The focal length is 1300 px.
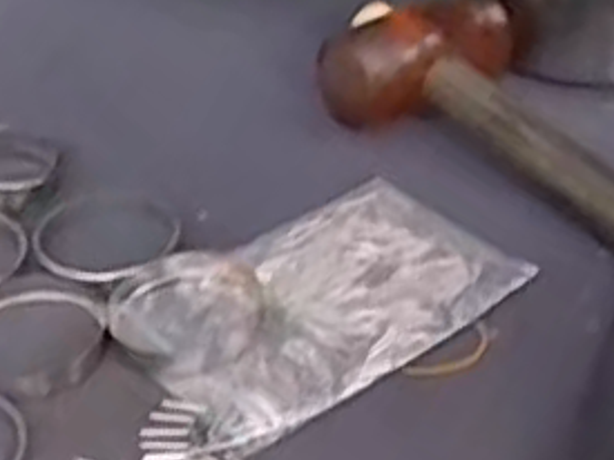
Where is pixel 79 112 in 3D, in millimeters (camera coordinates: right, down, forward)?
(-174, -89, 996)

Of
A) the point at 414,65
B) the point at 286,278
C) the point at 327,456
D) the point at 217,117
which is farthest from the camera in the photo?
the point at 217,117

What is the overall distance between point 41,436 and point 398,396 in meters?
0.15

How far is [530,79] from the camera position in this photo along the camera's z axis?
0.75 m

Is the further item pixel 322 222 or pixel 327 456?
pixel 322 222

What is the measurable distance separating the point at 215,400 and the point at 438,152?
8.04 inches

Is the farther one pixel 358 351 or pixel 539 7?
pixel 539 7

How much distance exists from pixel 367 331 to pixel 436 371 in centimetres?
3.7

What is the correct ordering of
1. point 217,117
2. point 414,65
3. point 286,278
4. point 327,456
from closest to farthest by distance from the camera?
point 327,456 < point 286,278 < point 414,65 < point 217,117

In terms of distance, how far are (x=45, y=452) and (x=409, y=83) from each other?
28.3cm

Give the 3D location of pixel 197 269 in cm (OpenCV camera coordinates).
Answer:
(-5.2, 1.8, 61.5)

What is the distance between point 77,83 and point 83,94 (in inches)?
0.47

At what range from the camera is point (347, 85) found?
697mm

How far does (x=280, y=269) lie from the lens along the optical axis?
615mm

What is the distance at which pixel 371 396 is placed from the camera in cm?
55.6

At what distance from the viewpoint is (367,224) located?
647 millimetres

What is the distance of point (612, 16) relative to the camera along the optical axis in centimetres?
72.9

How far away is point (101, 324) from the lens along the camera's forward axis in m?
0.59

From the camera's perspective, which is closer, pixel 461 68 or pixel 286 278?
pixel 286 278

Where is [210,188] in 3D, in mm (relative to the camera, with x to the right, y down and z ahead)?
(-68, -29, 929)

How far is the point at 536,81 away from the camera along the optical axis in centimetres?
74.9

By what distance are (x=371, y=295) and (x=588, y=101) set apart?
217 mm

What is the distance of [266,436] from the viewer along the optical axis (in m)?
0.53
